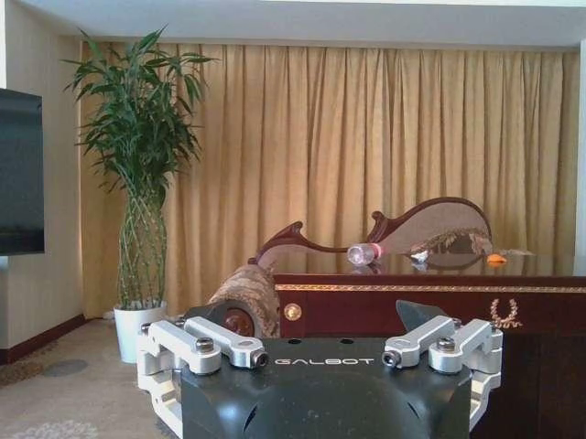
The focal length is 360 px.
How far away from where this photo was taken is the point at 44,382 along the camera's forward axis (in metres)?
2.034

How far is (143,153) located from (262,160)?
1.047 metres

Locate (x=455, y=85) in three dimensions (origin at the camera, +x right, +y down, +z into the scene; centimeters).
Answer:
(138.4, -119.6, 308.2)

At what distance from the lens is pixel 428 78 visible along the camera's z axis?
3.082 metres

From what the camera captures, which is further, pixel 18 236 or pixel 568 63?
pixel 568 63

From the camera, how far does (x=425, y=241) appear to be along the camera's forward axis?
236.5 centimetres

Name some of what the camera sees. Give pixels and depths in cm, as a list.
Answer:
- potted plant [139,182]: 231.5 cm
- bottle [363,254]: 101.1 cm

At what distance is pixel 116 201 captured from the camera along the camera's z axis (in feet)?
10.057

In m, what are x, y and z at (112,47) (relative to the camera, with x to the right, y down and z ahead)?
(-1.492, -1.453, 2.927)

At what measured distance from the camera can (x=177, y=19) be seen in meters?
2.523

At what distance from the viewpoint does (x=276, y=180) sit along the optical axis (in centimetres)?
306.2

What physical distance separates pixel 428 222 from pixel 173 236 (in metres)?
2.007

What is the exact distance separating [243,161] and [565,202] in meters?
2.818

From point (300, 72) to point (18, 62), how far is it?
198.9 centimetres

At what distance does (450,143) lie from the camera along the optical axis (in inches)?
122.01

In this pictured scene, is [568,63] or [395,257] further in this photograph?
[568,63]

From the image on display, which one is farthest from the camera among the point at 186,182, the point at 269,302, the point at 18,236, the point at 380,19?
the point at 186,182

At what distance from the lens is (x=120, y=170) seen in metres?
2.327
